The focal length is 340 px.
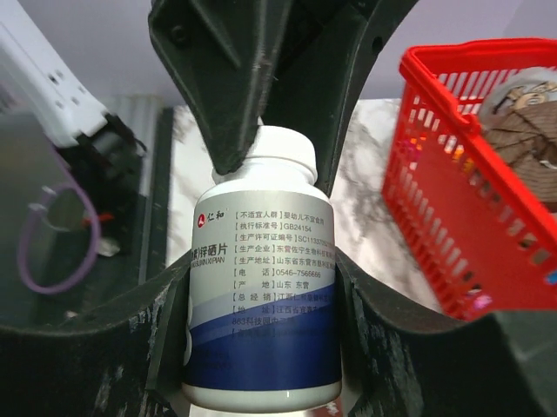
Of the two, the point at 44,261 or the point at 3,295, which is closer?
the point at 3,295

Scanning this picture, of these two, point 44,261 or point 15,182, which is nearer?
point 44,261

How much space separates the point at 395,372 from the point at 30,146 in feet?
2.376

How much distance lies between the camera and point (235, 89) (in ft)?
0.368

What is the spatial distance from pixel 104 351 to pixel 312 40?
163 mm

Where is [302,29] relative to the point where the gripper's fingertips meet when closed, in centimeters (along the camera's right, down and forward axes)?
(1.7, -10.7, 1.6)

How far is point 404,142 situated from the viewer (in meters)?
0.461

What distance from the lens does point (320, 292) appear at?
0.333ft

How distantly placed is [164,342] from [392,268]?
0.453 meters

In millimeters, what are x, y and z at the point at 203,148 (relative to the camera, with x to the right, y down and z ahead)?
(-144, -115, 633)

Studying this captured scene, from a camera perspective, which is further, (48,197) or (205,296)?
(48,197)

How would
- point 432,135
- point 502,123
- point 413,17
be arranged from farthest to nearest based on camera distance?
point 413,17 → point 432,135 → point 502,123

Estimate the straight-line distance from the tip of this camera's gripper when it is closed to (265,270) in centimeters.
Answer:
5.3

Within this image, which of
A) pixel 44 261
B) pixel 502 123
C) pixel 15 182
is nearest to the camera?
pixel 502 123

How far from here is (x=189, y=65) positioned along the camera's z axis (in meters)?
0.135

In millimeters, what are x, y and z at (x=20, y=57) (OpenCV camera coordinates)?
(-269, -158, 349)

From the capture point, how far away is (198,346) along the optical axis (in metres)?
0.096

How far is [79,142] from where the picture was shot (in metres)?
0.399

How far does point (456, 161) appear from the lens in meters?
0.361

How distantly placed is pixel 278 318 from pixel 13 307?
47.8 centimetres

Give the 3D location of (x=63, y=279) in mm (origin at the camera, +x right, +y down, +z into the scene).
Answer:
(-289, 92, 449)

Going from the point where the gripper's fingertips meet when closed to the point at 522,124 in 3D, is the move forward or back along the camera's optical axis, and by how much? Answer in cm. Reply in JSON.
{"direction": "forward", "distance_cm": 17.3}

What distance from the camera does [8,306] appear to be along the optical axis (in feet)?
1.389

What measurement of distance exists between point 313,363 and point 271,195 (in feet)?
0.161

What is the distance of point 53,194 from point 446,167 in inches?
22.36

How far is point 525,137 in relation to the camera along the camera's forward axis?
31.4 cm

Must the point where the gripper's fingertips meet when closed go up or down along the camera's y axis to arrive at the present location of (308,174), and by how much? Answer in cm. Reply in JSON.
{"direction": "up", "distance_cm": 3.2}
